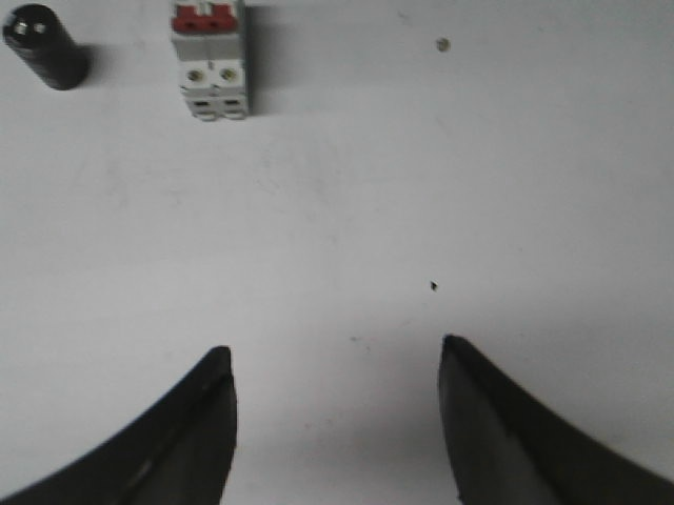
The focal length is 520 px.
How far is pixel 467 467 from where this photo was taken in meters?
0.098

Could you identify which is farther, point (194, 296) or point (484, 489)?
point (194, 296)

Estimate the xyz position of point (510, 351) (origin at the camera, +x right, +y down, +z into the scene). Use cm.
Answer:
(10.6, 6.7, 31.4)

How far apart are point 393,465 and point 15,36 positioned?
0.313 m

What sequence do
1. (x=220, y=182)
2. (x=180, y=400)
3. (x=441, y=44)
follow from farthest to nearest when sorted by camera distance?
1. (x=441, y=44)
2. (x=220, y=182)
3. (x=180, y=400)

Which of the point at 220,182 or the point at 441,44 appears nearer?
the point at 220,182

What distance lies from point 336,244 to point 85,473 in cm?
25.5

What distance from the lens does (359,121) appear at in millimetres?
337

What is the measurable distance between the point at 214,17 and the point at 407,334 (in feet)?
0.672

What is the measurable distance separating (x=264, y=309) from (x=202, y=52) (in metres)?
0.148

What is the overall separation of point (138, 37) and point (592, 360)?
1.143 feet

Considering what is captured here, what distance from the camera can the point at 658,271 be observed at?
332mm

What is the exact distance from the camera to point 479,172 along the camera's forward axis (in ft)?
1.105

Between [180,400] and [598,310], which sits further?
[598,310]

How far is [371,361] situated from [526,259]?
0.117m

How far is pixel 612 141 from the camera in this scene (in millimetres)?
349

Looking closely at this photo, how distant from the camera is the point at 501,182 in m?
0.336

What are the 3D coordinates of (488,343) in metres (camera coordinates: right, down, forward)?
(0.093, 0.062, 0.314)

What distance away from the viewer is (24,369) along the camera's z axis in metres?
0.290

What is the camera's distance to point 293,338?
30.6cm

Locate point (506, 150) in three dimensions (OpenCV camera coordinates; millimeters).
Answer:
(113, -59, 341)

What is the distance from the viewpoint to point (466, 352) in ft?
0.343

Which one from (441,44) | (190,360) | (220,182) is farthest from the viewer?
(441,44)
